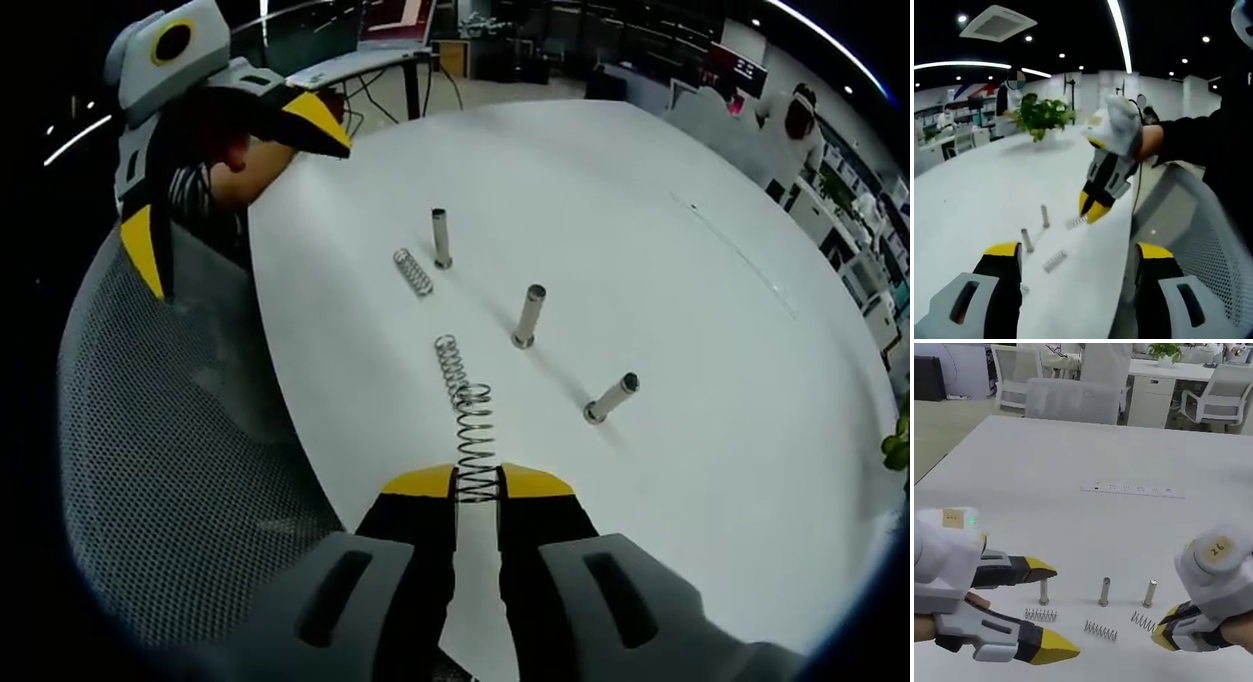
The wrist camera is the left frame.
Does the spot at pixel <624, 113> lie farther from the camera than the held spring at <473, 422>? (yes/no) yes
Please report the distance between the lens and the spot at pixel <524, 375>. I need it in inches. The camera is 8.5 in from the spot at pixel <524, 375>.
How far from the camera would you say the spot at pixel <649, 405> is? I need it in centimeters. Roughly 19.9 cm.
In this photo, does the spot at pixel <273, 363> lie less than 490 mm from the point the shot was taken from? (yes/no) yes
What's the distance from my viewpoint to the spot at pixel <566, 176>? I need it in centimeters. Maybe 36.9 cm.
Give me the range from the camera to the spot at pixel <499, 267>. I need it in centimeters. Around 27.1 cm.
